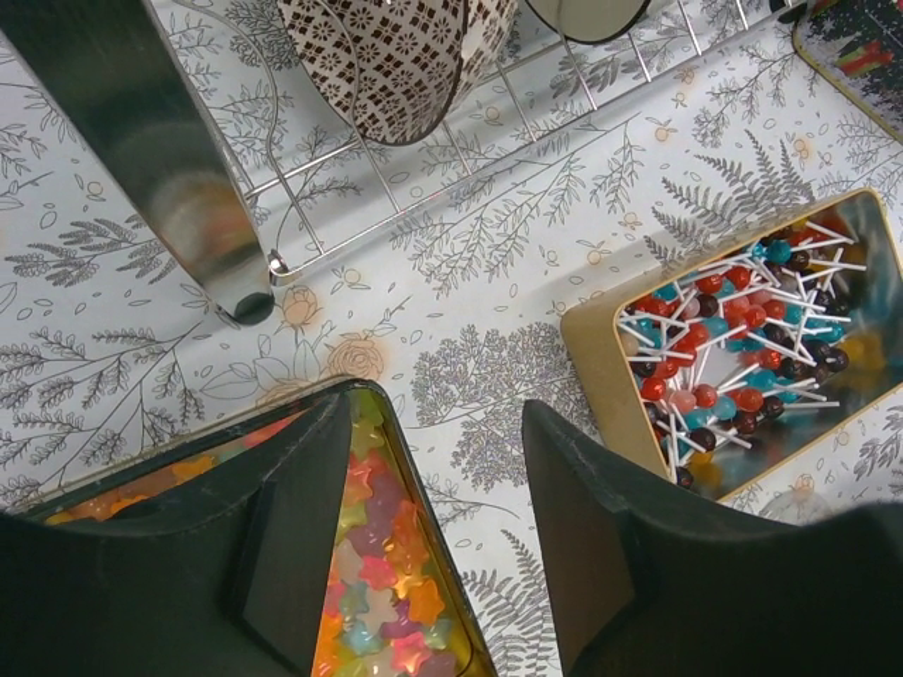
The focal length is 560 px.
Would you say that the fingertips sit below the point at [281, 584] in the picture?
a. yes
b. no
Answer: b. no
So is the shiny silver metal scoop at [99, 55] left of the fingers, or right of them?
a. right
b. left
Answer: b. left
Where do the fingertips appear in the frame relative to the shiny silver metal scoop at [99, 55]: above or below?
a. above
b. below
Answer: b. below
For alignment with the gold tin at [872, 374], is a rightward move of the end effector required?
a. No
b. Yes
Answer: b. Yes
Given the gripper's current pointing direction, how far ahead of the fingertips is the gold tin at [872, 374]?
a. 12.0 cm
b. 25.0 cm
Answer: a. 12.0 cm
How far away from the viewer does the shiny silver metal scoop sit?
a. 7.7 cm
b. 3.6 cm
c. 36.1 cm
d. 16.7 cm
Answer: a. 7.7 cm
